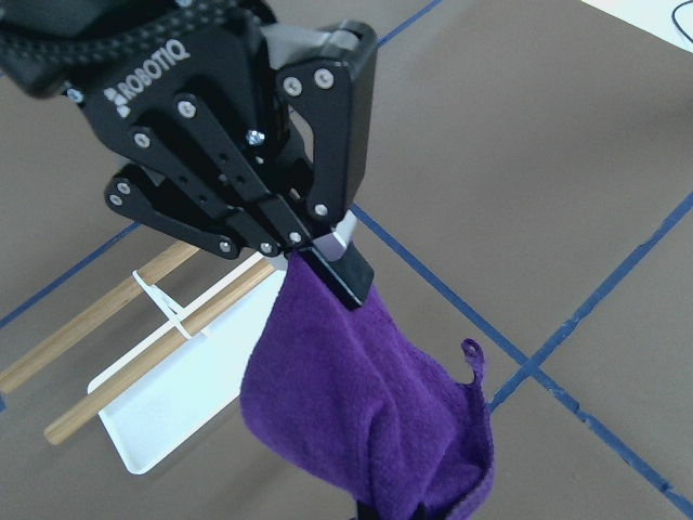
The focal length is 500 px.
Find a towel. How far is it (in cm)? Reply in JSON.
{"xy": [368, 434], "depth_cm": 16.7}
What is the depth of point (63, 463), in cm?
46.1
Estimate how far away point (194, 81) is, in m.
0.147
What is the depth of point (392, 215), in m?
0.528
